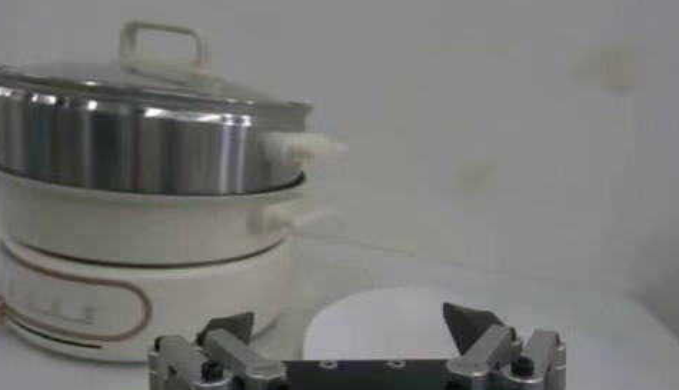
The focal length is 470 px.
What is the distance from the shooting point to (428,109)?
721 mm

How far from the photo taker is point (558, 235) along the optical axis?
71.9 cm

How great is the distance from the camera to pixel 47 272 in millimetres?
349

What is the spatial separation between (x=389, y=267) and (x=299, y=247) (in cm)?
14.0

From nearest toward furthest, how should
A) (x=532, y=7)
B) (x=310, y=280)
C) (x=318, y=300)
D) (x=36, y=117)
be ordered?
1. (x=36, y=117)
2. (x=318, y=300)
3. (x=310, y=280)
4. (x=532, y=7)

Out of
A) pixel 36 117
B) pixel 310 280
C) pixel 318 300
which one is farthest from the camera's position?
pixel 310 280

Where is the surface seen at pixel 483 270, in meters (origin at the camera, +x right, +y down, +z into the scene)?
(0.224, 0.118, 0.734)

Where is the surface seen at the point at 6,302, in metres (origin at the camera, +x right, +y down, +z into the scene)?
(-0.278, 0.089, 0.381)

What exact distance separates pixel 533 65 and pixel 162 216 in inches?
22.53

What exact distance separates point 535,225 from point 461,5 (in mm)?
345

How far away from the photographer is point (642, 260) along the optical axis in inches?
27.86

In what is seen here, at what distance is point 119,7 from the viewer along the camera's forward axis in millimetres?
790

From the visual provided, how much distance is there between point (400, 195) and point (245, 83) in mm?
309

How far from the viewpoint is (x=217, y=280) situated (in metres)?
0.388

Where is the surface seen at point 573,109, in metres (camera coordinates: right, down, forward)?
(0.339, -0.124, 0.690)

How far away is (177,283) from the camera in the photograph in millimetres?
370

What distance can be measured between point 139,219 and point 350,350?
220 mm

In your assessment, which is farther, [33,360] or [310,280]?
[310,280]

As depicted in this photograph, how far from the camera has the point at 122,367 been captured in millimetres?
375

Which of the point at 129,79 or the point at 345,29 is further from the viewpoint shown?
the point at 345,29

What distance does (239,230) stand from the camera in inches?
15.33

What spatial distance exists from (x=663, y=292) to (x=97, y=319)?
0.765 meters

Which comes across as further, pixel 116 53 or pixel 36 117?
pixel 116 53
